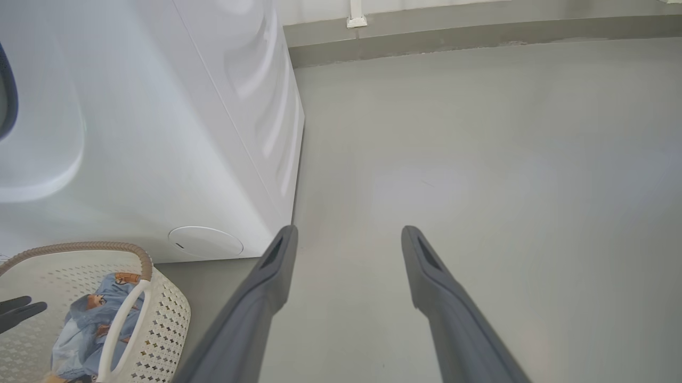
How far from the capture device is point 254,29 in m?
0.369

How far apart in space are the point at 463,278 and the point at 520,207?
0.567ft

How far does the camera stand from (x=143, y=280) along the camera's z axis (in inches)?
11.90

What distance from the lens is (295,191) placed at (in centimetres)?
53.9

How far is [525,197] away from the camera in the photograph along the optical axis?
456 millimetres

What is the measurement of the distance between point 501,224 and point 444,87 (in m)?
0.442

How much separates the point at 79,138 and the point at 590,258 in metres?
0.653

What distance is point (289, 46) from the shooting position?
0.876m

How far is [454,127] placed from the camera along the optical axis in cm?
60.3

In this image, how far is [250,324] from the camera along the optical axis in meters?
0.063

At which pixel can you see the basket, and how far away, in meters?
[160, 314], 0.327 meters

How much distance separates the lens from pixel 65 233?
14.45 inches

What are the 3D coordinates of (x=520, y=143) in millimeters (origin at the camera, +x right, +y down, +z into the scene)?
(373, -94, 541)

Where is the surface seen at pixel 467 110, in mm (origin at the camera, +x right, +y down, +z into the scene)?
(310, -190, 639)

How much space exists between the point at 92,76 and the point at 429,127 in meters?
0.581

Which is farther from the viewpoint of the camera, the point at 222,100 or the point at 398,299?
the point at 398,299

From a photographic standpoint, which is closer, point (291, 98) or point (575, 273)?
point (575, 273)

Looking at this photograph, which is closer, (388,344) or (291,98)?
(388,344)
